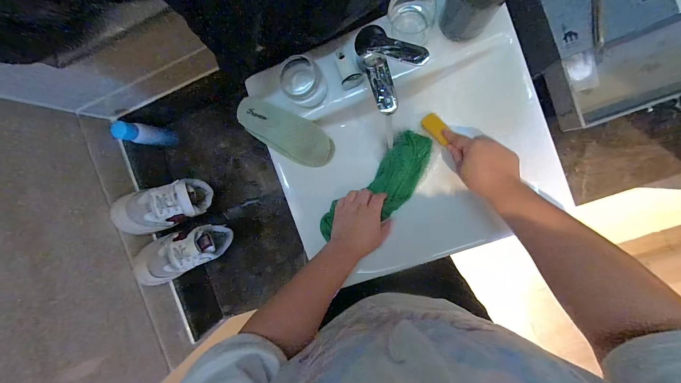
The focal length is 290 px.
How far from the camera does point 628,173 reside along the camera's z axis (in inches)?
22.62

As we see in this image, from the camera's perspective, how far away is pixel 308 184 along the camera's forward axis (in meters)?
0.580

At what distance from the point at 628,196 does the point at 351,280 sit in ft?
5.084

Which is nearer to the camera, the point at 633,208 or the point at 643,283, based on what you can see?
the point at 643,283

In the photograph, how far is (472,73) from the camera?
19.98 inches

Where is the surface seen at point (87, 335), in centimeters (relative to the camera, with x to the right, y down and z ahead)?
(-38.6, 22.0, 43.5)

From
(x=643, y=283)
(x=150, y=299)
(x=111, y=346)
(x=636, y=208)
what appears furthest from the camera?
(x=636, y=208)

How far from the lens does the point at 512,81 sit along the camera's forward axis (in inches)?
18.84

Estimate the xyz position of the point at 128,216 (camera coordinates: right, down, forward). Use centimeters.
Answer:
(-42.9, 5.1, 57.9)

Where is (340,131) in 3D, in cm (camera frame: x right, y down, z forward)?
(0.0, -12.3, 58.7)

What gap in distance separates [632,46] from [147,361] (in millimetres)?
1003

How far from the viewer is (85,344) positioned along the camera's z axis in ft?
1.410

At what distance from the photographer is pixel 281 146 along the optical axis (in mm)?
551

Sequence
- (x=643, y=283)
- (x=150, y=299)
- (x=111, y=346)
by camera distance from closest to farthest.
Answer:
(x=643, y=283) → (x=111, y=346) → (x=150, y=299)

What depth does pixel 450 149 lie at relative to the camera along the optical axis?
20.01 inches

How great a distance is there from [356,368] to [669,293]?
314 millimetres

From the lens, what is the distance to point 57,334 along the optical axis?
1.298ft

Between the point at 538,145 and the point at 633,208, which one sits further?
the point at 633,208

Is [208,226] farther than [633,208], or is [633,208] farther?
[633,208]

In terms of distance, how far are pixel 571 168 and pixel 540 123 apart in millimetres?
204

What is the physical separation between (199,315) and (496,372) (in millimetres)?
632

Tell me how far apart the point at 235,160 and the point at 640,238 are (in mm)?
1792

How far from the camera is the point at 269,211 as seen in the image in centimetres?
76.3
